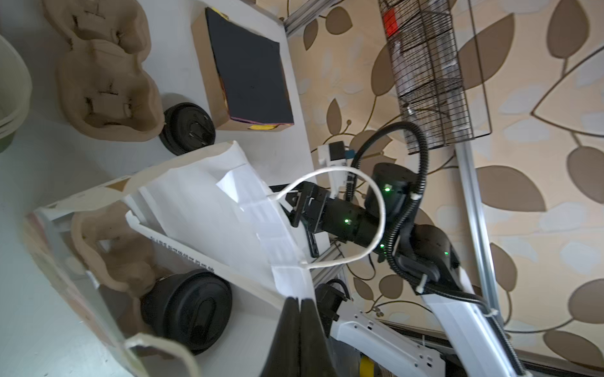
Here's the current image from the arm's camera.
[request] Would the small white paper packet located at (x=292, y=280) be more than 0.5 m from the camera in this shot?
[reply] No
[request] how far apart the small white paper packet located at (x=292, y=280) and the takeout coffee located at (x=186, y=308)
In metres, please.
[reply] 0.126
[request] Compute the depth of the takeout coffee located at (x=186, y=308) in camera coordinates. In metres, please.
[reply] 0.245
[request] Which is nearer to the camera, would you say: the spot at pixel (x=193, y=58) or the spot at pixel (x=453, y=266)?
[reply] spot at pixel (x=453, y=266)
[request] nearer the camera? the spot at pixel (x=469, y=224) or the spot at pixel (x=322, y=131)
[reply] spot at pixel (x=469, y=224)
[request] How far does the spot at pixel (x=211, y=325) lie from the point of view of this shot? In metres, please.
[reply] 0.262
